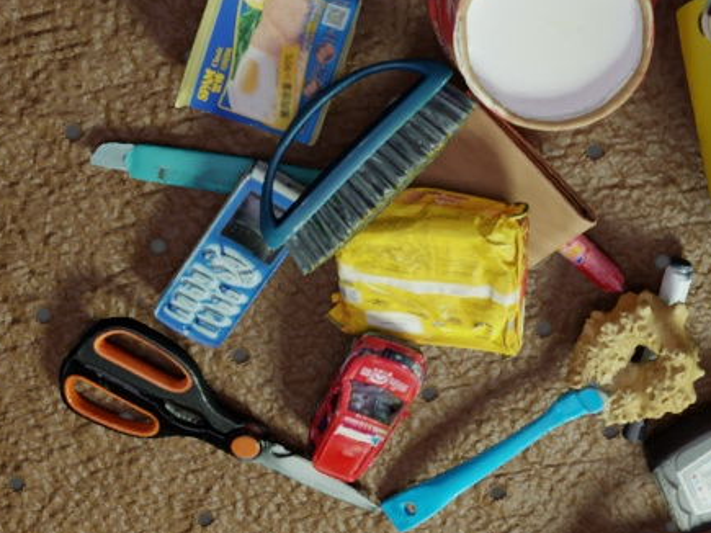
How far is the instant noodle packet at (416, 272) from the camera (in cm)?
91.2
